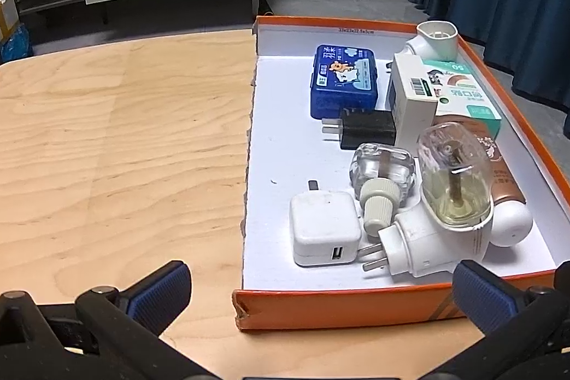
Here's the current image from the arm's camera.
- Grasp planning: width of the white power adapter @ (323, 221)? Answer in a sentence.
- Measured across, the white power adapter @ (323, 221) comes to 4.2 cm.
